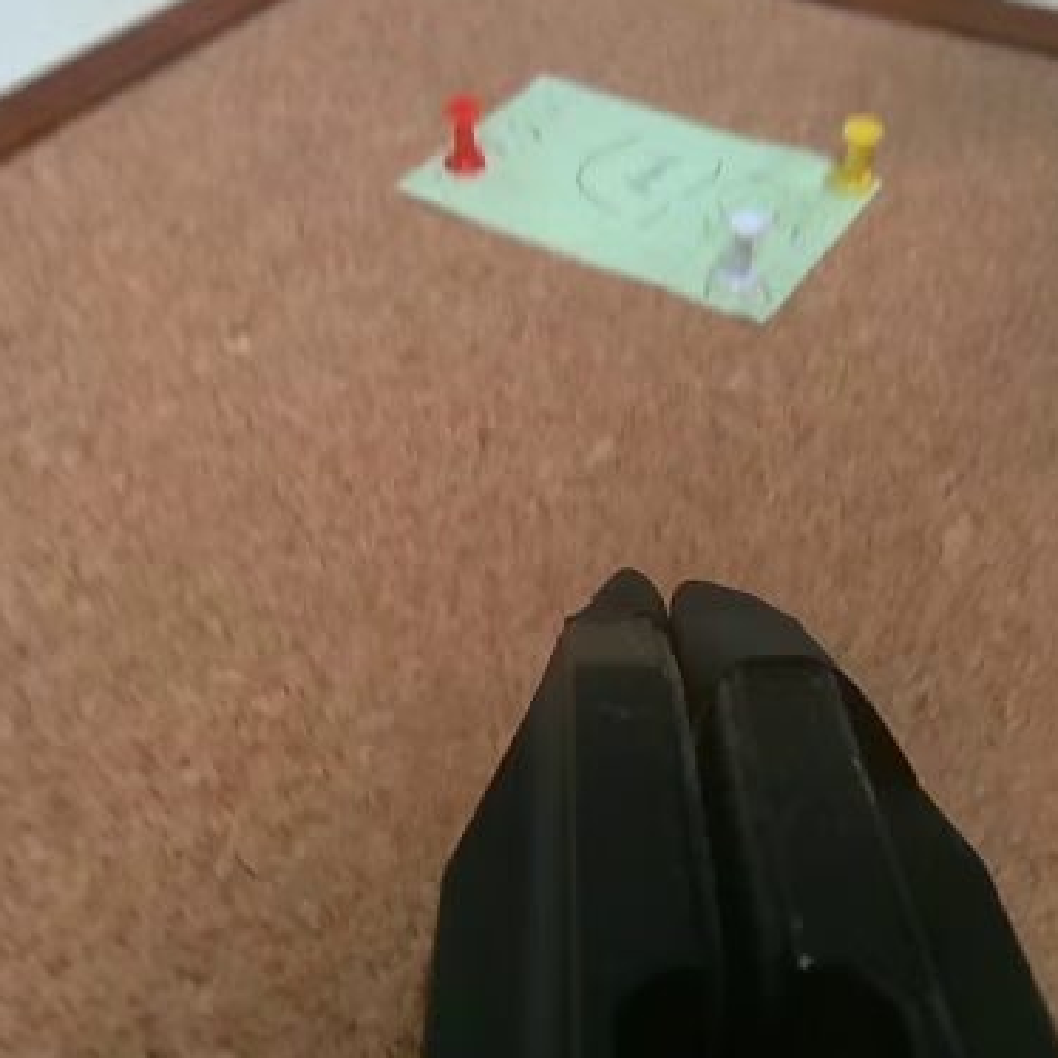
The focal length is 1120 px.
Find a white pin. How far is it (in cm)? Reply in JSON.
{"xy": [736, 270], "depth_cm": 18.3}
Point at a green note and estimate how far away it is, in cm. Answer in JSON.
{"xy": [622, 185], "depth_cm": 20.2}
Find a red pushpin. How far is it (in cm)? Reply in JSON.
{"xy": [466, 157], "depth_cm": 20.6}
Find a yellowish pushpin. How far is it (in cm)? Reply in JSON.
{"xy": [863, 129], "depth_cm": 20.1}
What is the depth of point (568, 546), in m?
0.145
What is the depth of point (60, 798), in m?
0.121
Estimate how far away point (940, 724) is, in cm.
12.6
